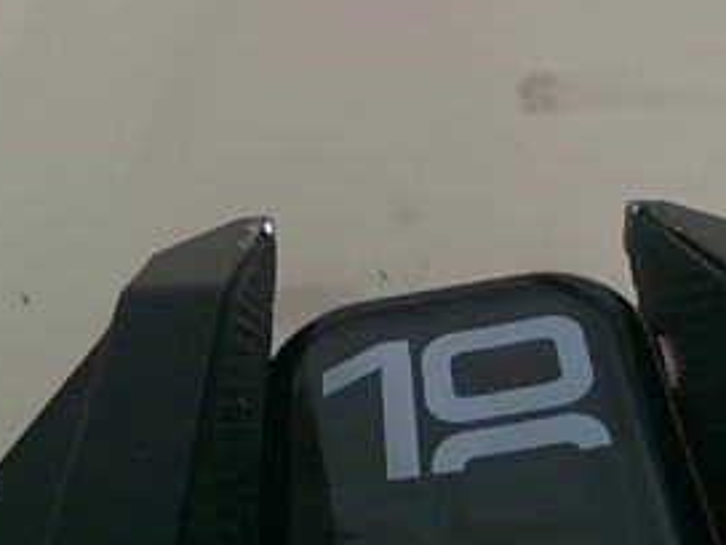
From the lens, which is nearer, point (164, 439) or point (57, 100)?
point (164, 439)

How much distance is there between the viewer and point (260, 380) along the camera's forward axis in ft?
0.305

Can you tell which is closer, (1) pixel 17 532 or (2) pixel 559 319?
(1) pixel 17 532

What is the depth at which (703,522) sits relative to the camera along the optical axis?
80 millimetres

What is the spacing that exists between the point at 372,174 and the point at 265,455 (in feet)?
0.230

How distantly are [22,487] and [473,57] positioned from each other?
11.7 centimetres

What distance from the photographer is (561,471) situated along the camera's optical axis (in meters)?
0.084

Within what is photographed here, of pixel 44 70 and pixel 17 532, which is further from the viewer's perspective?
pixel 44 70

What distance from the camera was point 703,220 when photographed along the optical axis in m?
0.097

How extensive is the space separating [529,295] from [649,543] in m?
0.026

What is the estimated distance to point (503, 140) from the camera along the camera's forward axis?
15.6 cm

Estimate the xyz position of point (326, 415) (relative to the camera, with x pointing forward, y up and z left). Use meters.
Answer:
(0.092, -0.012, 0.003)

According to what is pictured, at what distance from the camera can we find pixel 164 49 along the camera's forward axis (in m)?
0.175

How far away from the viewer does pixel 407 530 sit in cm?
8.3

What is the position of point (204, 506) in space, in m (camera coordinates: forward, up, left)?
(0.068, -0.014, 0.010)

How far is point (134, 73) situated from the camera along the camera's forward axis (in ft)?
0.563

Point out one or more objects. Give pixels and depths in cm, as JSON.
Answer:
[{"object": "watch", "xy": [487, 511], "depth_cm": 8.3}]
